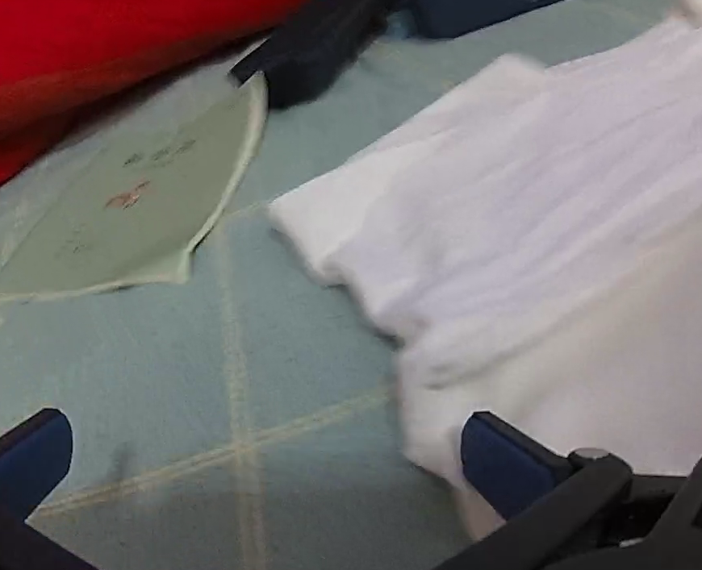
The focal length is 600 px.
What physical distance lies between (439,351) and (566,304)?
0.045m

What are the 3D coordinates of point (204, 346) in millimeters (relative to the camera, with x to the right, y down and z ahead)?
(-59, 25, 236)

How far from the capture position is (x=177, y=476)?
0.188 metres

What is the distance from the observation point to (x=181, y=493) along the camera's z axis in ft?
0.597

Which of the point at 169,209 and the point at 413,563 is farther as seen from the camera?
the point at 169,209

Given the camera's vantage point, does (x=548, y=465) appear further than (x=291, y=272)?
No

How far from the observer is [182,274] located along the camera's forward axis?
28.0cm

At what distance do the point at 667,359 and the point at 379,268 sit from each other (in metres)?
0.109

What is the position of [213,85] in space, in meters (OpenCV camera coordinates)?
(-0.112, -0.167, 0.474)

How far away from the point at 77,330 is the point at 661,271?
0.255m

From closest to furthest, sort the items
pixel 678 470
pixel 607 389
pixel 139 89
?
pixel 678 470, pixel 607 389, pixel 139 89

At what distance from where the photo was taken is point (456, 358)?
176 mm

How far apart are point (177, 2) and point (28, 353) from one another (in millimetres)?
348

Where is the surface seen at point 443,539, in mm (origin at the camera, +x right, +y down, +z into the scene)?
(26, 67, 147)

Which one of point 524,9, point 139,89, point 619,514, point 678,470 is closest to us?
point 619,514

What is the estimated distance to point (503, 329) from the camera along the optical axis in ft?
0.595

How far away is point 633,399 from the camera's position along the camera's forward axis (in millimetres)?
154

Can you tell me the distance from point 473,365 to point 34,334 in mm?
228

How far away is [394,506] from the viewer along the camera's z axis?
160 millimetres

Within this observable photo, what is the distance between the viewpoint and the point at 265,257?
0.892 ft

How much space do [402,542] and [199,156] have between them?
0.300 m

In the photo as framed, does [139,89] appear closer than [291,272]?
No

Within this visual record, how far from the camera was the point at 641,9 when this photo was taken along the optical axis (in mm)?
363
